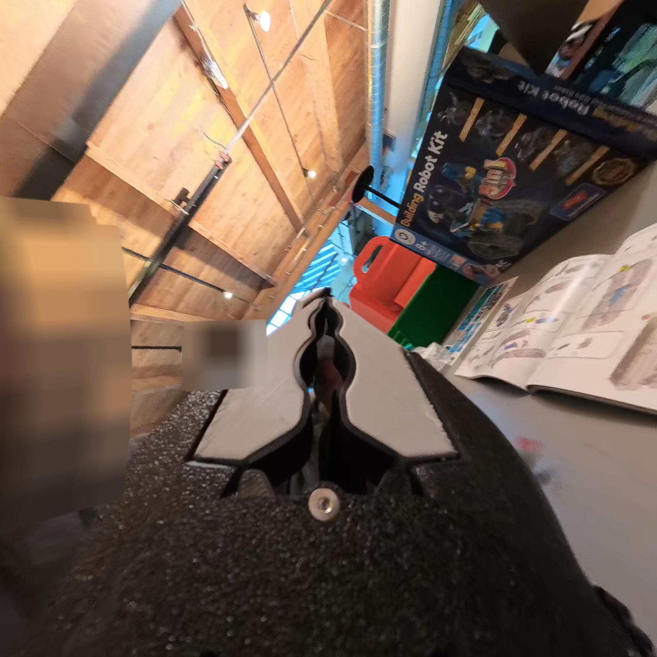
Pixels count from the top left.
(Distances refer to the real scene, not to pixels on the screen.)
Straight-line distance, point column 551, row 301 to point column 598, row 55: 2.18m.
From point column 233, row 231 to point column 600, row 482 it is 4.61m.
Along the camera's viewing axis, point column 164, row 173 is 2.77m out.
Relative to the camera, point column 598, row 55 sits at a depth of 1.42m.
Point column 516, row 430 sits 0.20m from the camera.
The camera sees point column 144, row 306 at a depth of 3.57m.
The distance from the camera to point column 233, row 231 is 4.18m.
